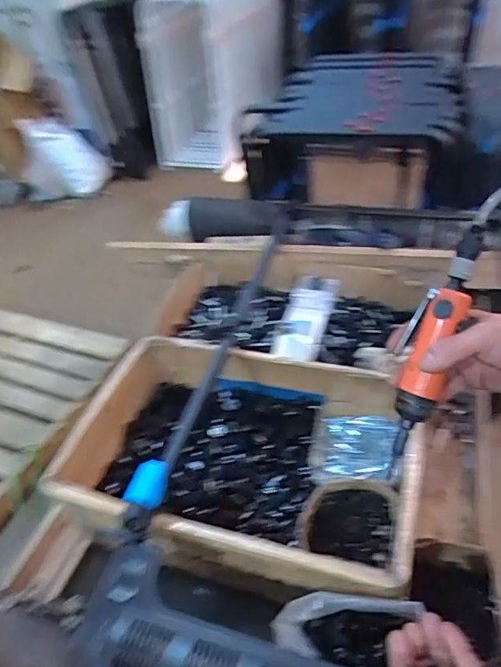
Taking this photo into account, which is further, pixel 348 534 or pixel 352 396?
pixel 352 396

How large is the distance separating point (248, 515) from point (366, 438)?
0.249 meters

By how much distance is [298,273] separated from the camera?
43.60 inches

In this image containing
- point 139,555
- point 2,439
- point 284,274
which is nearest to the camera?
point 139,555

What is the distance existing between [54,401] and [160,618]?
5.012ft

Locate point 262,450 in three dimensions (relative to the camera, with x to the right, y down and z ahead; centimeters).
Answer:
(2.1, 21.3, 84.8)

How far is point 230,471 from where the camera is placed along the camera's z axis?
828 mm

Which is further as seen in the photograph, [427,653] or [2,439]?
[2,439]

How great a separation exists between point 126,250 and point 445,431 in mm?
870

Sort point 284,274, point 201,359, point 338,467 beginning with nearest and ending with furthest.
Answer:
point 338,467 < point 201,359 < point 284,274

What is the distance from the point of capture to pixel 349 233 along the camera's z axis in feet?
3.744

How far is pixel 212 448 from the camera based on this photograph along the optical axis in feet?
2.832

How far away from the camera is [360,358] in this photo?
94.3 centimetres

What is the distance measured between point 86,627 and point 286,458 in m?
0.425

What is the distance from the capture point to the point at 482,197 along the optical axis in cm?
118.2

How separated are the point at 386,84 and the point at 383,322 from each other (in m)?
0.720

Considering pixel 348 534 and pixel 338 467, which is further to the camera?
pixel 338 467

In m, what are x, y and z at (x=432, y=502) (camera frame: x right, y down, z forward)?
(0.321, 0.298, 0.822)

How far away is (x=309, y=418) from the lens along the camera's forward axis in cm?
86.6

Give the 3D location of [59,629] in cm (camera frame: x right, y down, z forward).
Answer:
(-21.8, 33.8, 53.2)

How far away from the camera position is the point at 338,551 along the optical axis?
702mm

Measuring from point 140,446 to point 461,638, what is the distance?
58.1 centimetres

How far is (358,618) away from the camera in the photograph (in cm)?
56.2
